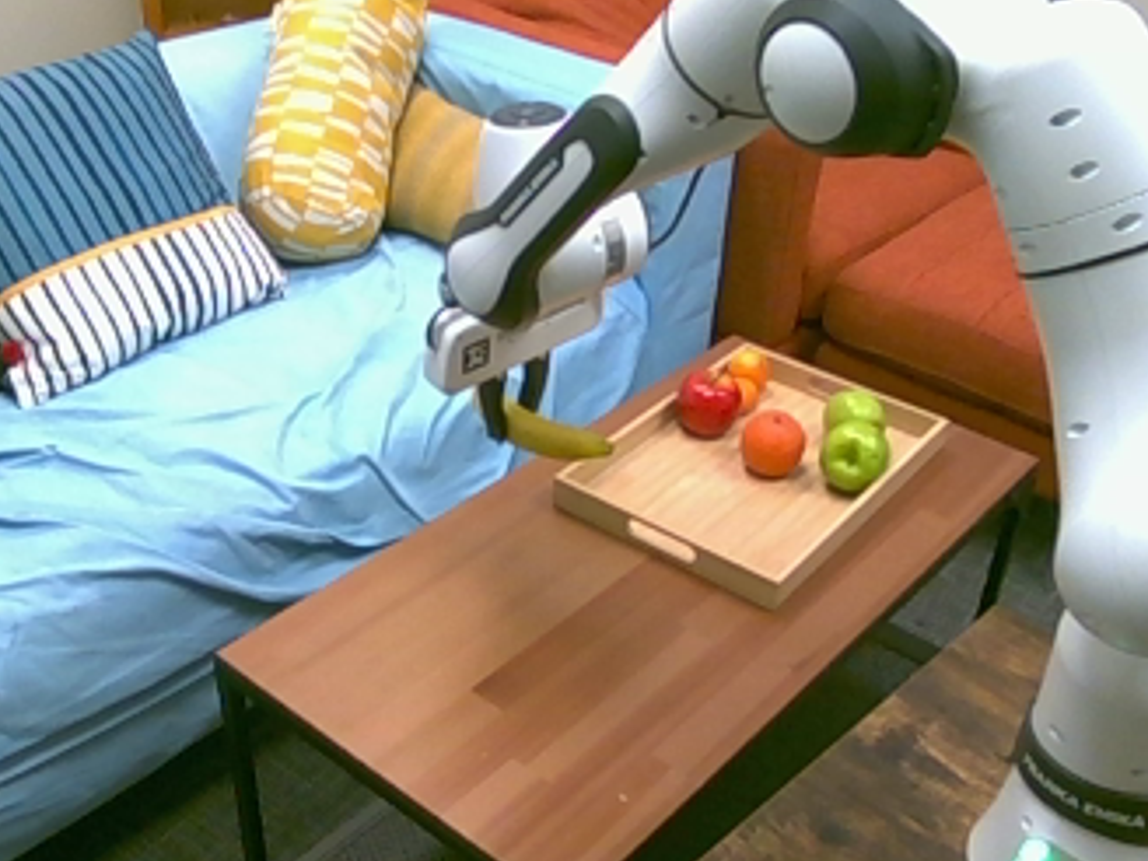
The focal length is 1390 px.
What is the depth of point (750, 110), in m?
0.95
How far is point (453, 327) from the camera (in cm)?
124.4
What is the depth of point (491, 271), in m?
1.09
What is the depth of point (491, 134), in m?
1.16
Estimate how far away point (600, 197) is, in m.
1.00
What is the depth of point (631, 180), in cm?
99.0
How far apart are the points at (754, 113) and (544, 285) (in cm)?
21.7
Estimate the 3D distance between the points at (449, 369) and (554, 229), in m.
0.25
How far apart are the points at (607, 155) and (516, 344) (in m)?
0.34
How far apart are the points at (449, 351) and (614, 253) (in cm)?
19.1
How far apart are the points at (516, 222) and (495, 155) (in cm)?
12.8
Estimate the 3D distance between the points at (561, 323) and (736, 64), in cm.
44.7
